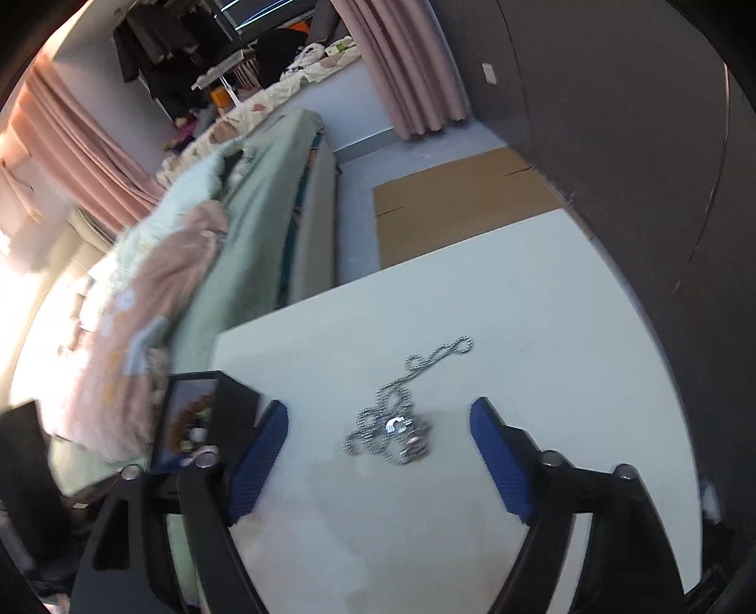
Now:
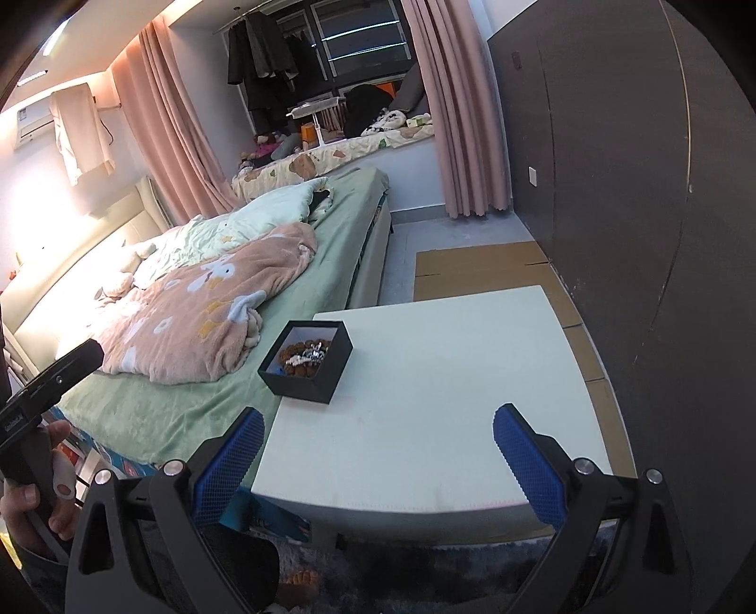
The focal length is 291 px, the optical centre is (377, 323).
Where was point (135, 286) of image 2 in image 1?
[85, 330]
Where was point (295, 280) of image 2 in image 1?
[204, 281]
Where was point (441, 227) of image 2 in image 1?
[395, 154]
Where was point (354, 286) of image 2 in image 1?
[293, 254]
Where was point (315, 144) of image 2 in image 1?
[231, 107]
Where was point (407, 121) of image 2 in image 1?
[326, 50]
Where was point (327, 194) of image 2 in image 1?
[242, 154]
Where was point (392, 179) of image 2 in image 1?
[326, 116]
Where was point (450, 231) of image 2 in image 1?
[406, 155]
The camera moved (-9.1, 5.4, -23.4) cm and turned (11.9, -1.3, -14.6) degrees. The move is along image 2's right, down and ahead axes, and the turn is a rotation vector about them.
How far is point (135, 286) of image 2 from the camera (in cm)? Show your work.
In image 1: (85, 330)
Lens distortion: too large to triangulate
Depth by eye ≈ 114.2 cm
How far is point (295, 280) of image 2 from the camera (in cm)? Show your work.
In image 1: (204, 281)
Lens distortion: too large to triangulate
Depth by eye ≈ 74.3 cm
